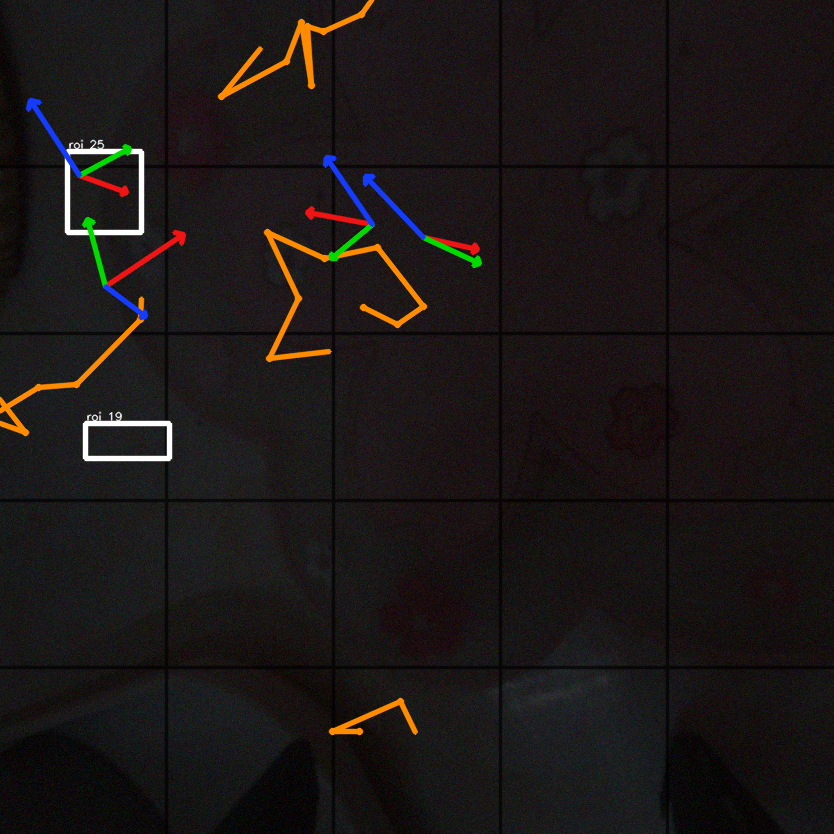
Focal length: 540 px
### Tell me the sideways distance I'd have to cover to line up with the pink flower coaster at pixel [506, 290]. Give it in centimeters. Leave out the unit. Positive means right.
0.4

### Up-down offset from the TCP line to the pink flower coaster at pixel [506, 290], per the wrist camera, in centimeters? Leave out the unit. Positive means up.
7.1

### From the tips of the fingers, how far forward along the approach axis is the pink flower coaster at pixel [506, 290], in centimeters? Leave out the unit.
2.7

